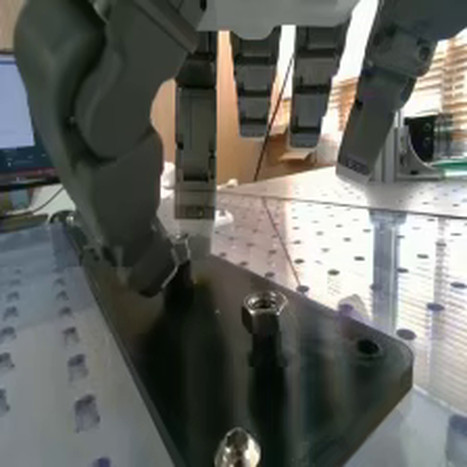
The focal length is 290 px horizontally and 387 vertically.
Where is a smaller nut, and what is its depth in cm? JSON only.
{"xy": [265, 303], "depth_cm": 8.9}
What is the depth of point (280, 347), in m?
0.082
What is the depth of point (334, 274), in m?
0.153
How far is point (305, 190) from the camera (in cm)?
43.1
